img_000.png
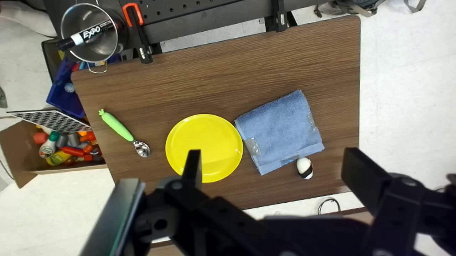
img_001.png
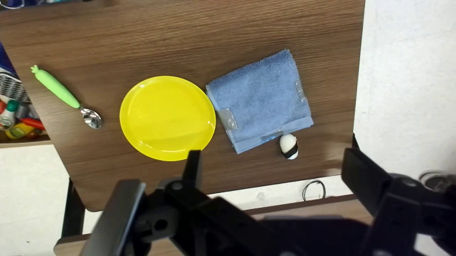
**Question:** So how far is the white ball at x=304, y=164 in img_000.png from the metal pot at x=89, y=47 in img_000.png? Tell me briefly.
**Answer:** About 55 centimeters apart.

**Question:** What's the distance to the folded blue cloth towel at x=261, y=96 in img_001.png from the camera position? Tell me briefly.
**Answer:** About 50 centimeters.

